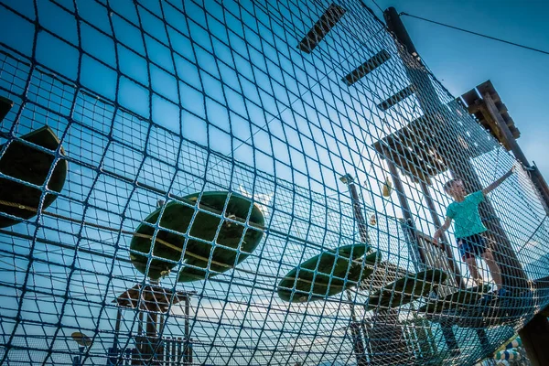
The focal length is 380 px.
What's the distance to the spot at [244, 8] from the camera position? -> About 260.0 cm.
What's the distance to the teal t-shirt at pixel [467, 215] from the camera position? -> About 389.1 cm.
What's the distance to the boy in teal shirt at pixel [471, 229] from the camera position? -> About 392.3 cm.
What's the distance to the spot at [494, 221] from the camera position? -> About 419.6 cm.
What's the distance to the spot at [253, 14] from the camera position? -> About 263.1 cm.
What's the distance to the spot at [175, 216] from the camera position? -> About 260.3 cm.
